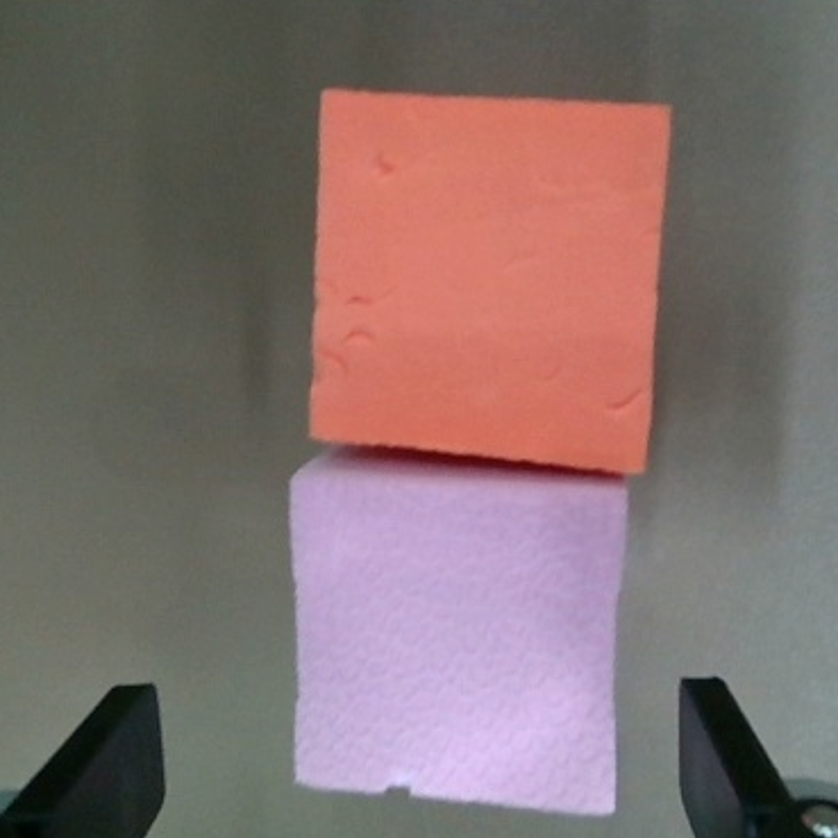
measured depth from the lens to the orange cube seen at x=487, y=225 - 6.0 inches
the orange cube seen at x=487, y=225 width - 2.4 inches
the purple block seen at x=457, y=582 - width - 2.3 inches
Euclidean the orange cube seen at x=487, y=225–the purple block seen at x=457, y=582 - 2.5 inches
